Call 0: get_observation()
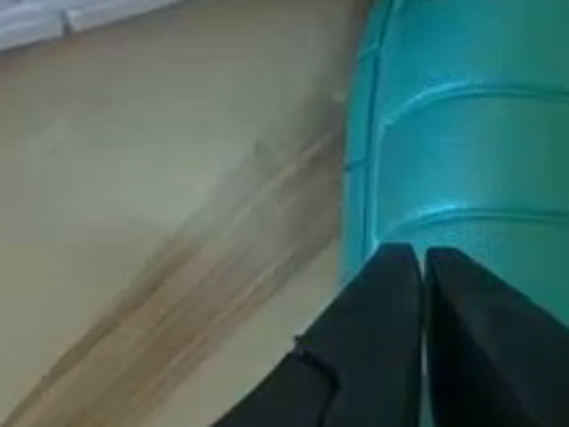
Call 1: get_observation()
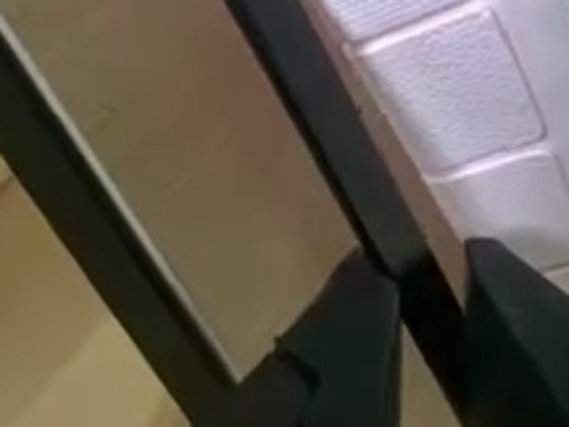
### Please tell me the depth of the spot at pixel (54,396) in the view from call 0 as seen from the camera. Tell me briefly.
177 millimetres.

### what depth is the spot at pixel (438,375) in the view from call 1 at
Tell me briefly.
The camera is 109 millimetres from the spot at pixel (438,375) in the view from call 1.

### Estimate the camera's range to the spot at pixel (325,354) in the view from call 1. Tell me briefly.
Roughly 75 millimetres.

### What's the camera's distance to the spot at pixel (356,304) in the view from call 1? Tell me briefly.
Roughly 87 millimetres from the viewpoint.

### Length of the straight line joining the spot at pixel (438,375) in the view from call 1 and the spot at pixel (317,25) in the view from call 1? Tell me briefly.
That's roughly 46 millimetres.

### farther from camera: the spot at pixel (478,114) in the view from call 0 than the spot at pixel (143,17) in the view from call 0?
No.

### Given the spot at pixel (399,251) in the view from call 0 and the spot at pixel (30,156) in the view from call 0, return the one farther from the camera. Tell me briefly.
Farther: the spot at pixel (30,156) in the view from call 0

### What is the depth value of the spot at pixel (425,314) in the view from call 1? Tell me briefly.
Estimated at 104 millimetres.

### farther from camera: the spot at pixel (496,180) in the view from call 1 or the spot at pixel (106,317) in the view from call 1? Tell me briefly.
The spot at pixel (106,317) in the view from call 1 is the farther one.

